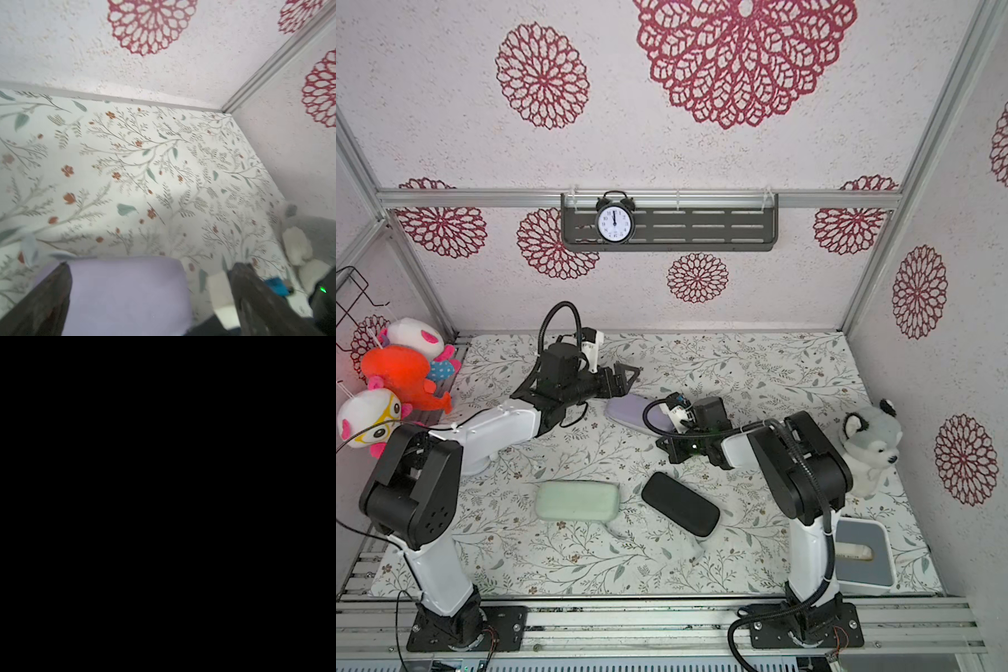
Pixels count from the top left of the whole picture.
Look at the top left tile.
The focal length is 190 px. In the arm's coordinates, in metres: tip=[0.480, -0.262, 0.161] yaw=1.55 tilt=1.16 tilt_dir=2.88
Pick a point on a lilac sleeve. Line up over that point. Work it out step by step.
Lilac sleeve: pixel (127, 293)
Going straight down, the gripper lands at: (92, 292)
Offset right in the image ≈ 0.037 m
Offset up in the image ≈ 0.001 m
Image right, in the arm's axes = (cos(yaw), sin(yaw)) = (cos(1.55), sin(1.55)) = (0.021, 1.000)
Image up, in the arm's axes = (-sin(yaw), cos(yaw)) = (-1.000, 0.021)
Move = offset right × image right + offset up × image up = 0.037 × (0.021, 1.000) + 0.001 × (-1.000, 0.021) = (0.000, 0.037) m
Target = tip + move = (0.480, -0.262) + (0.000, 0.037) = (0.480, -0.225) m
Length of the move = √(0.000² + 0.037²) = 0.037 m
Already lined up (within 0.02 m)? 0.037 ≥ 0.02, so no
